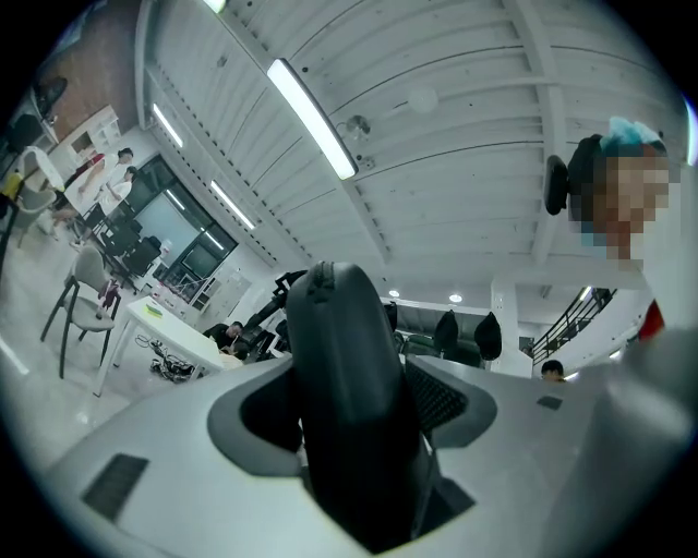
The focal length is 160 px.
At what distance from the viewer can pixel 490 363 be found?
2.384ft

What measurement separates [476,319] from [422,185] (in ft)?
4.281

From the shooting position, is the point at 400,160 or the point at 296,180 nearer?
the point at 400,160

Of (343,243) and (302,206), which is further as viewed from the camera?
(343,243)

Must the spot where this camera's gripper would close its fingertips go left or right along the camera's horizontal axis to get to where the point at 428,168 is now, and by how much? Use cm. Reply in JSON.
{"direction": "right", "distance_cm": 68.5}

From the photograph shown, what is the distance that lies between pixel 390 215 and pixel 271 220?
7.607ft

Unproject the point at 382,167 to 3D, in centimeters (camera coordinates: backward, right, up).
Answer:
(-146.4, 29.5, 110.2)

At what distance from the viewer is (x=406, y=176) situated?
1.438 meters

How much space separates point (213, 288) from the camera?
320.1 cm

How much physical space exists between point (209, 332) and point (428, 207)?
3.368m

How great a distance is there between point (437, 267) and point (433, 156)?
1.494 metres

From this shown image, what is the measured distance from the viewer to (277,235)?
3.155 m

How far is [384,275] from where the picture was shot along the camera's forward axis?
2.958m

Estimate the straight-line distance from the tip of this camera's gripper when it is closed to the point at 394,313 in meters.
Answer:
1.141

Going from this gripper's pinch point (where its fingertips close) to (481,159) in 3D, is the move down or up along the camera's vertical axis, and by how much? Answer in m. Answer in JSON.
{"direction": "up", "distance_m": 1.036}

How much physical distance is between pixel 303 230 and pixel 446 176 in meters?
2.423

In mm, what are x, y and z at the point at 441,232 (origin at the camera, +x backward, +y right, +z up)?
(-1769, 1038, 519)

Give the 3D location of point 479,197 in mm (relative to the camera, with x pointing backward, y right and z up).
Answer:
(-1249, 1200, 751)

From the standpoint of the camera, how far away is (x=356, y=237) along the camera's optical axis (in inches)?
97.97

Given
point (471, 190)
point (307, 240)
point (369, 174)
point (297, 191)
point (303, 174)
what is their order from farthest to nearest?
point (307, 240) > point (297, 191) > point (303, 174) > point (369, 174) > point (471, 190)

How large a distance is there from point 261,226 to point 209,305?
7.357 feet

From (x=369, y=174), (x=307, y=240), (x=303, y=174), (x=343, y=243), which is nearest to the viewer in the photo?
(x=369, y=174)

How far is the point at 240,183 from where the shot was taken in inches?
93.40

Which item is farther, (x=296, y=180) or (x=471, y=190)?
(x=296, y=180)

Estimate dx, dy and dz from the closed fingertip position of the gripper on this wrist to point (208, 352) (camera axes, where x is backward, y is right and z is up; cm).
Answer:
(-89.9, -117.0, -56.2)

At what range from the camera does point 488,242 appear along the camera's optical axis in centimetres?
153.6

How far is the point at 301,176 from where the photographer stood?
6.332 ft
